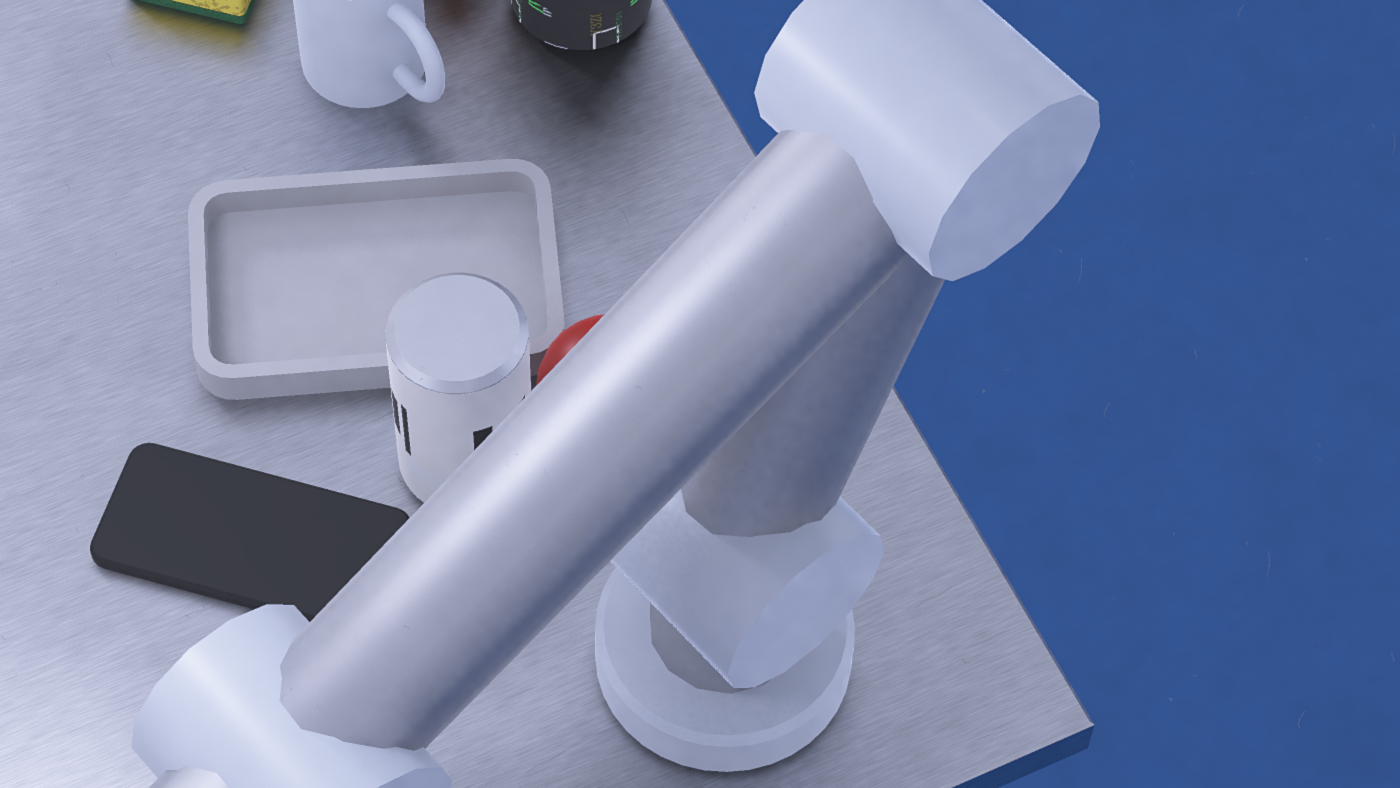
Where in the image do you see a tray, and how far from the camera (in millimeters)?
(347, 262), 1706 millimeters

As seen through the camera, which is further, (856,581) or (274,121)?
(274,121)

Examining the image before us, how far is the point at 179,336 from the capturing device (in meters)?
1.684

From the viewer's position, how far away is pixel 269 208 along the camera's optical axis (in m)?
1.721

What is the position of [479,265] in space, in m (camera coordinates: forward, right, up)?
(1.707, -0.112, 0.065)

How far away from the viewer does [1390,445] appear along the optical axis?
9.029 feet

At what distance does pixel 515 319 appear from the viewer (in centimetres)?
154.9

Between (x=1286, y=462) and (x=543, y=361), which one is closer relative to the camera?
(x=543, y=361)

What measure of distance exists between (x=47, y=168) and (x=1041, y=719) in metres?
0.587

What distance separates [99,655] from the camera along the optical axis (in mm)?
1591

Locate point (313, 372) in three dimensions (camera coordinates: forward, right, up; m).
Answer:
(1.651, -0.190, 0.011)

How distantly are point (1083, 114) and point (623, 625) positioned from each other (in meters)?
0.389

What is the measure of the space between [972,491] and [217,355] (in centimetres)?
114.7

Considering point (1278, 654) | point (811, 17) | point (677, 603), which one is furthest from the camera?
point (1278, 654)

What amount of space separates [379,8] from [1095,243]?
4.136 feet

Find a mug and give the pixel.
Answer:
(368, 51)

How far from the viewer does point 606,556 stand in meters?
1.367

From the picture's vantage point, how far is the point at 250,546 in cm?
161.4

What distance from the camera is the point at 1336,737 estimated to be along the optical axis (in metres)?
2.614
